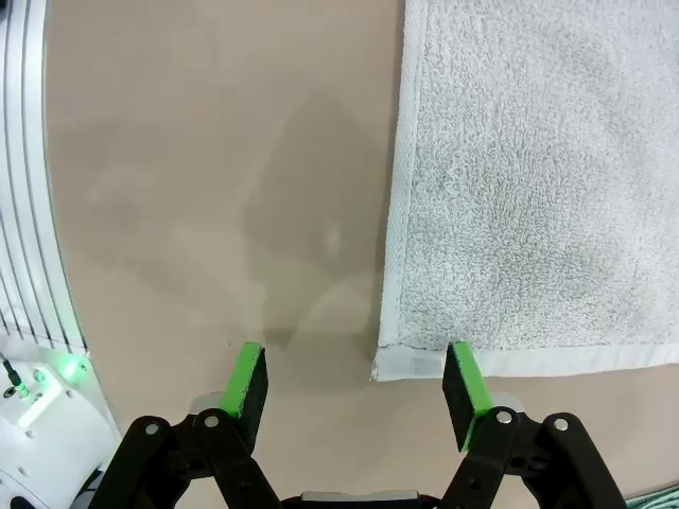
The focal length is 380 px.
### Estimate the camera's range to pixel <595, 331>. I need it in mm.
About 150 mm

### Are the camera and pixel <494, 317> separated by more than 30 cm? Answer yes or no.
No

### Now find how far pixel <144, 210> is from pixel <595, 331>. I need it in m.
About 0.204 m

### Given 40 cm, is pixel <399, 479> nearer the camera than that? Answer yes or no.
Yes

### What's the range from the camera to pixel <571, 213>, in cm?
About 12.9 cm

